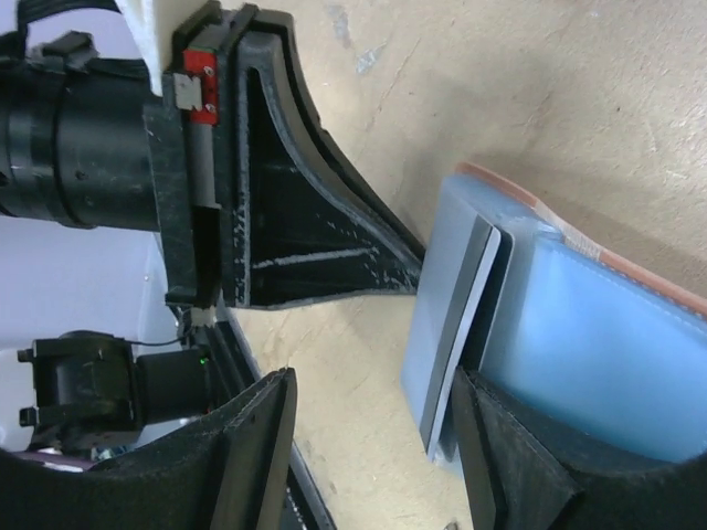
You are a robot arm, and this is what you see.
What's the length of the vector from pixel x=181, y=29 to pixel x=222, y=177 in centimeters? approx. 4.3cm
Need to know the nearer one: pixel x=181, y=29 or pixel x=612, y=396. pixel x=612, y=396
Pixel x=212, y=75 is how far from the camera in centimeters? approx. 13.3cm
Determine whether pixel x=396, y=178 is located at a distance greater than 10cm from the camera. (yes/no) yes
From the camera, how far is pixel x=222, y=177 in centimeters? approx. 15.6cm
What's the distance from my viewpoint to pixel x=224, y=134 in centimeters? approx. 14.6cm
